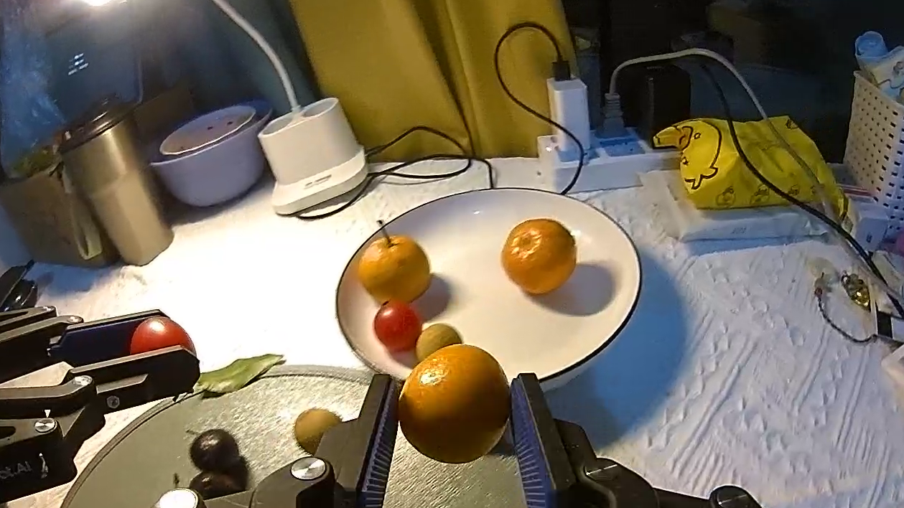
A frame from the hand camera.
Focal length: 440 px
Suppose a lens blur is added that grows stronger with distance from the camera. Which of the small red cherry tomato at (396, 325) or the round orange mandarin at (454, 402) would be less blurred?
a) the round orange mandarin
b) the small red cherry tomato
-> a) the round orange mandarin
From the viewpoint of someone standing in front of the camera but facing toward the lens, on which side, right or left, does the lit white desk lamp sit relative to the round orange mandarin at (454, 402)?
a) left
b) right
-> b) right
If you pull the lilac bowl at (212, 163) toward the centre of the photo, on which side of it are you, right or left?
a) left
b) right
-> b) right
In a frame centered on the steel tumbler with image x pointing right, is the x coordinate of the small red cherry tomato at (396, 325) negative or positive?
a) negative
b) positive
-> b) positive
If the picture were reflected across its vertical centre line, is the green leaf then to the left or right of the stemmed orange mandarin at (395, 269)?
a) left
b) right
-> b) right
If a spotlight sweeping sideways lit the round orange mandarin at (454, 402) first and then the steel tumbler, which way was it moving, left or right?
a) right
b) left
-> b) left
